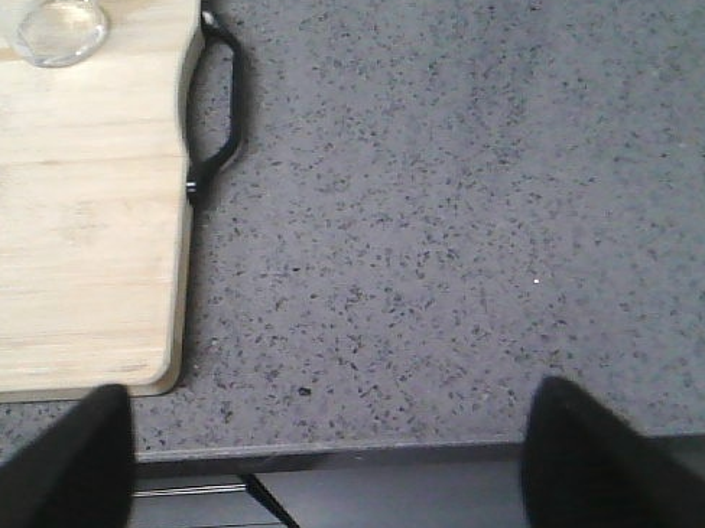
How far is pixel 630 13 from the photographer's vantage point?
355 millimetres

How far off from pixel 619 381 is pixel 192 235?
183 mm

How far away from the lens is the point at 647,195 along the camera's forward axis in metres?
0.31

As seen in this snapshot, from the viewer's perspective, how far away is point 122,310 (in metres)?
0.27

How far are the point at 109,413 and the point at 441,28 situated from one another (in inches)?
11.85

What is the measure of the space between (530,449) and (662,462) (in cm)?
3.0

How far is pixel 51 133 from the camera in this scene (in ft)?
1.03

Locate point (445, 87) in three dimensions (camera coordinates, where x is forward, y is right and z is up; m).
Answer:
(0.339, 0.045, 0.085)

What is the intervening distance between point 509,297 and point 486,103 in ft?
0.33

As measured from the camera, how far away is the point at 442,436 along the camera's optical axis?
26.6 centimetres

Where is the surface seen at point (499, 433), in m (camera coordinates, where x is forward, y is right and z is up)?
(0.265, 0.054, -0.062)

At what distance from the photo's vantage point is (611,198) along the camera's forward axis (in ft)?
1.01

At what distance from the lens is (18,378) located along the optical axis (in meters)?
0.26

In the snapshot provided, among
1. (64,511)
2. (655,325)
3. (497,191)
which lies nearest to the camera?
(64,511)

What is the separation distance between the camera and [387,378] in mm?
276

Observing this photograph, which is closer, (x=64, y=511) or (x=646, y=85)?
(x=64, y=511)

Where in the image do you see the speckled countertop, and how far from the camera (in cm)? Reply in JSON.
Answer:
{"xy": [480, 183], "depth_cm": 31.4}

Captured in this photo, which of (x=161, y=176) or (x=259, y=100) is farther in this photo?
(x=259, y=100)
